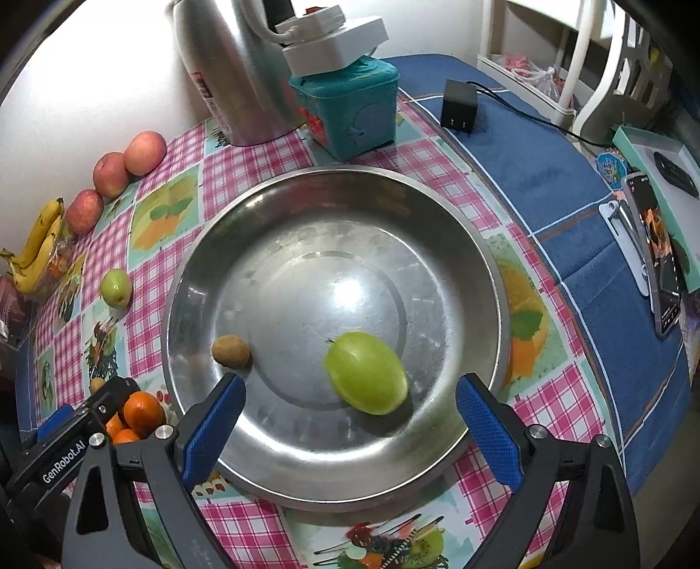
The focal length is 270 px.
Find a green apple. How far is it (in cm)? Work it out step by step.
Pixel: (366, 372)
Edges: (335, 390), (398, 356)
Size in pixels = √((398 − 335)² + (390 − 356)²) = 72 px
Actual size ≈ 4.0 cm
Depth = focal length × actual size / size in pixels = 270 × 4.0 / 72 = 15.0 cm
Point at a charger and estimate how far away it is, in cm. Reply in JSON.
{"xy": [457, 110], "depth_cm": 20.9}
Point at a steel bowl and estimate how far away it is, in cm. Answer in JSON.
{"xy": [460, 245], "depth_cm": 16.3}
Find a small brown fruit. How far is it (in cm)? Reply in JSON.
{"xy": [231, 350], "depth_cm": 16.6}
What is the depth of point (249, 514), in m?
0.143
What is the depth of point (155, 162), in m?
0.287
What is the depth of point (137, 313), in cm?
21.3
